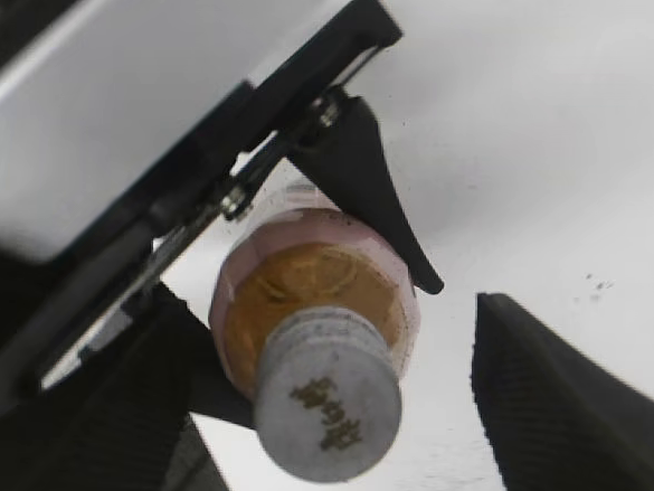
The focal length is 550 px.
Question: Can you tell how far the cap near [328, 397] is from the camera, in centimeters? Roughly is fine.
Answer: 10 centimeters.

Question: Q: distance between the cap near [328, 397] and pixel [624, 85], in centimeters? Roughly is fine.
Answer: 30 centimeters.

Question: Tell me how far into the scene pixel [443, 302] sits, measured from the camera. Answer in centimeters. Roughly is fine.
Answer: 33 centimeters.

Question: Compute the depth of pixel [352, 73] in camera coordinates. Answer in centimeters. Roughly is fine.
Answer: 17 centimeters.

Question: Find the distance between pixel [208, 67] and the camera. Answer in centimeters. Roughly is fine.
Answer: 8 centimeters.

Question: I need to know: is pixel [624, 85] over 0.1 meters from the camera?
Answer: Yep.

